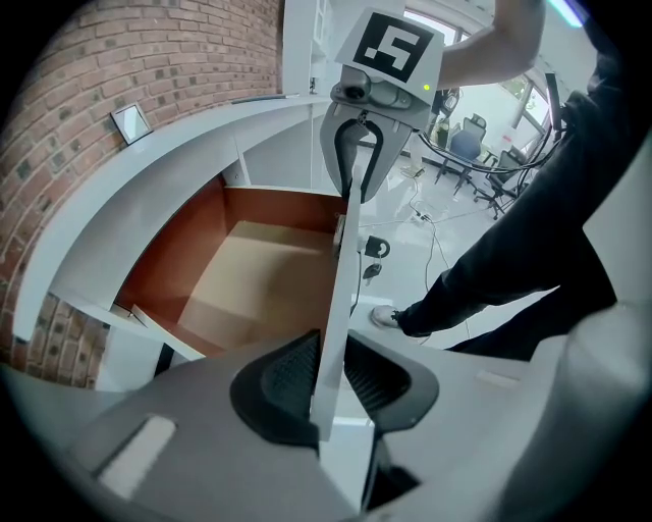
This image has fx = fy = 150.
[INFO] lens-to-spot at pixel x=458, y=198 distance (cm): 152.9
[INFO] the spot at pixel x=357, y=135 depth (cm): 16.2
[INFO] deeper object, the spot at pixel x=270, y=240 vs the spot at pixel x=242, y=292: spot at pixel x=270, y=240
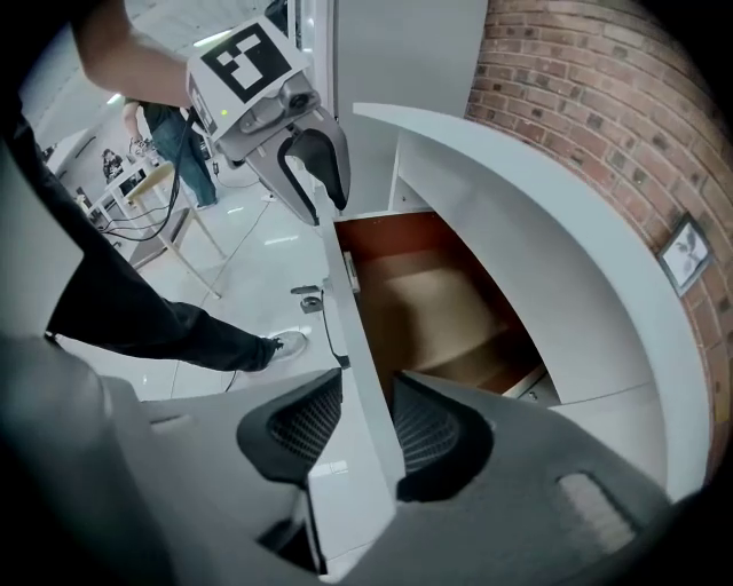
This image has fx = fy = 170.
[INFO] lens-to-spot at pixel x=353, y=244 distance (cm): 26.9
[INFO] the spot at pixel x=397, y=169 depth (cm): 21.4
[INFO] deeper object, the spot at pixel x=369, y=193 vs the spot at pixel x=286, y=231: spot at pixel x=286, y=231
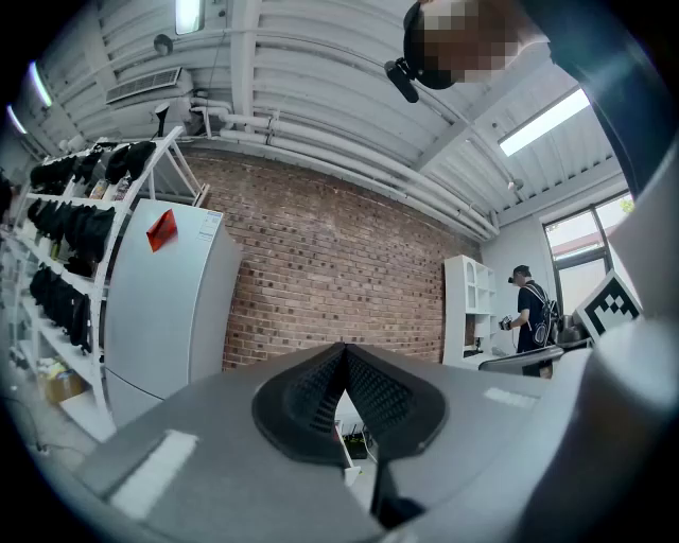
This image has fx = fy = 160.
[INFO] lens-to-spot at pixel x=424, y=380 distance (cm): 6.2
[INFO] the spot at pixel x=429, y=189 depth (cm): 149.0
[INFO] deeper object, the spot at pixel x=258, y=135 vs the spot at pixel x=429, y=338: spot at pixel x=429, y=338
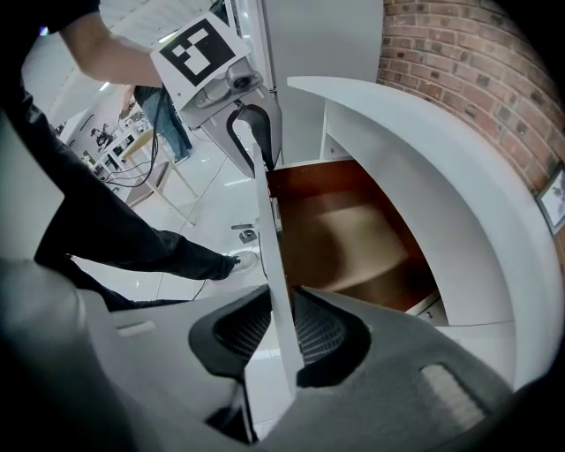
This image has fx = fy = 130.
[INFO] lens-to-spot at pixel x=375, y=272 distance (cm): 19.8
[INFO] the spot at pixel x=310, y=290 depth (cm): 9.5
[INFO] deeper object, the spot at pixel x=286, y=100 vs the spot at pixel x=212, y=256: spot at pixel x=212, y=256
